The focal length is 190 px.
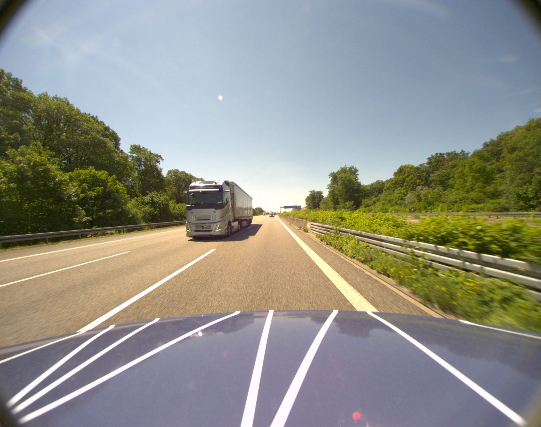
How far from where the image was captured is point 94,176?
2089cm

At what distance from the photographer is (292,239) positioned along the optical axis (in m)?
11.4

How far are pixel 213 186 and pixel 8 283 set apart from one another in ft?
27.7

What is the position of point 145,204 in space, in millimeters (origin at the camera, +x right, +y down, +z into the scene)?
(-18277, -1559, 27483)

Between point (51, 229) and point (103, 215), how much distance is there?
14.6 ft

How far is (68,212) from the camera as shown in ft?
53.1

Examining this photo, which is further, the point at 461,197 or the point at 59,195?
the point at 461,197

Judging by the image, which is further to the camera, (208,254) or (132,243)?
(132,243)

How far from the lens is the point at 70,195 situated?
16.0m

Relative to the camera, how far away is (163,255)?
7.95 m

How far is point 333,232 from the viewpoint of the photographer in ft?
30.8

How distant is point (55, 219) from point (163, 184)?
49.0 metres

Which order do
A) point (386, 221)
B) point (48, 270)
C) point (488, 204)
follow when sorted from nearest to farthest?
point (48, 270), point (386, 221), point (488, 204)

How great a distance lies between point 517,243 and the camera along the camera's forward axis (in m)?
2.66

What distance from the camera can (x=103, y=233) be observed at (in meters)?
15.7

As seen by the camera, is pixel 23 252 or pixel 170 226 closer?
pixel 23 252

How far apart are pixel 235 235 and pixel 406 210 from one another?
36.1 meters

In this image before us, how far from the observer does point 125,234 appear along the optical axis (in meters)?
17.7

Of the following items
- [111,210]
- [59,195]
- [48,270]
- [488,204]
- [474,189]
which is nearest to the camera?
[48,270]

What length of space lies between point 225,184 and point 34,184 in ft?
48.7

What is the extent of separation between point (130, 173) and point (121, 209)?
2137 inches

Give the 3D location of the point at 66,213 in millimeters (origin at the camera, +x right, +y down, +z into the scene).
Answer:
(-18079, -182, 16740)

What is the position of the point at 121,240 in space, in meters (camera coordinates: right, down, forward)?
(-10.65, 1.77, 13.47)
